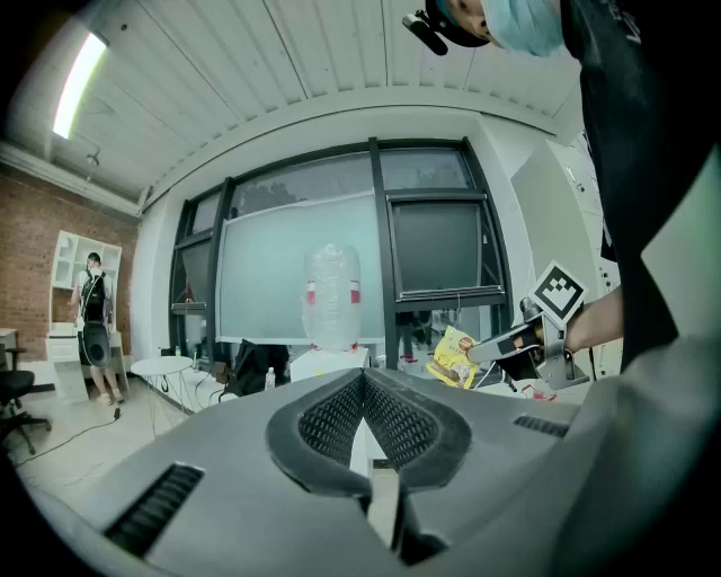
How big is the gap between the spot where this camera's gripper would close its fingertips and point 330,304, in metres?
0.58

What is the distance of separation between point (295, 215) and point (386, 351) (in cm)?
142.5

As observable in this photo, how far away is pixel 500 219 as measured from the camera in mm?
1091

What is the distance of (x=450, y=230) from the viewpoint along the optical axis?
1300 mm

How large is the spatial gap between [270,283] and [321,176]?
3.846 ft

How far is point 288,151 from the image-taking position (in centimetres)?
147.5

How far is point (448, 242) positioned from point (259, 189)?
81.68 inches

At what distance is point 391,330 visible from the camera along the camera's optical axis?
1.17 m

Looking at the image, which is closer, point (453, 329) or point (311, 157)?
point (453, 329)

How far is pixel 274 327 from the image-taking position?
4.571 ft

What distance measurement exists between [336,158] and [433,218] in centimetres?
118.3

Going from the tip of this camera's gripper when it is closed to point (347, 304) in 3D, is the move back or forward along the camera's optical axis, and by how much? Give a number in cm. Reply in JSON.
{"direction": "forward", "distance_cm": 60.1}

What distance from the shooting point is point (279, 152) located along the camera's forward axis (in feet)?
4.81

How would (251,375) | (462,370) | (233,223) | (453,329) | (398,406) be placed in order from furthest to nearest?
(233,223), (251,375), (453,329), (462,370), (398,406)

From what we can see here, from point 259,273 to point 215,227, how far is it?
87.4 centimetres

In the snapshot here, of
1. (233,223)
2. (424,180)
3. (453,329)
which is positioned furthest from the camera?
(233,223)

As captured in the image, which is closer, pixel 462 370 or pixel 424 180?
pixel 462 370

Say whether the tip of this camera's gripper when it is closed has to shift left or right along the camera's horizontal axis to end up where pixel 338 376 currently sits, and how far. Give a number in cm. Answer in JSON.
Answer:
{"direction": "left", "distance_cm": 2.2}

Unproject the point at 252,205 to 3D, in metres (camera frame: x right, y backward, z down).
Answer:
(-1.214, -1.617, -0.931)

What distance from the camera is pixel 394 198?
1.27m

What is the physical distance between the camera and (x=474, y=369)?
0.22m

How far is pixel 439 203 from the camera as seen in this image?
130.2cm

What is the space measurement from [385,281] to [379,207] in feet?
1.98

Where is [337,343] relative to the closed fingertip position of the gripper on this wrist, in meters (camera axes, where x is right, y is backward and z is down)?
(-0.102, -0.552, 0.169)

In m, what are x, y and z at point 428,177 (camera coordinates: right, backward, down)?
(0.658, -1.408, -1.071)

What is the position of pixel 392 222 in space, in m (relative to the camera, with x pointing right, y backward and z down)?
(0.253, -1.281, -0.519)

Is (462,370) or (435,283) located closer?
(462,370)
